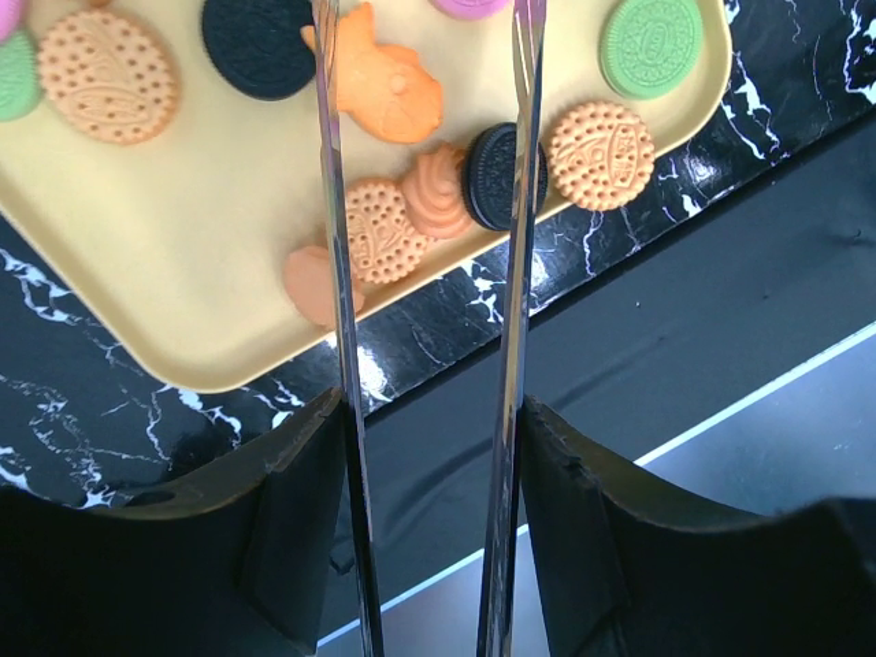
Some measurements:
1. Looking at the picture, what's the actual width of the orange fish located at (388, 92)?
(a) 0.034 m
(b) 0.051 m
(b) 0.051 m
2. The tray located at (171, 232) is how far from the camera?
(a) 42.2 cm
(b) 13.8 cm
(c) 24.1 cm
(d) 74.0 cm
(c) 24.1 cm
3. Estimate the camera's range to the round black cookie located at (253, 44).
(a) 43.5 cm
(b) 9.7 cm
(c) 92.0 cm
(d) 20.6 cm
(d) 20.6 cm
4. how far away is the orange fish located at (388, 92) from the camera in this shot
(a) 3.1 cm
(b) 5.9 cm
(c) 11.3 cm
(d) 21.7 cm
(d) 21.7 cm
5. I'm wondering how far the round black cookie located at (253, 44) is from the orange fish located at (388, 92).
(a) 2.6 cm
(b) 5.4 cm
(b) 5.4 cm
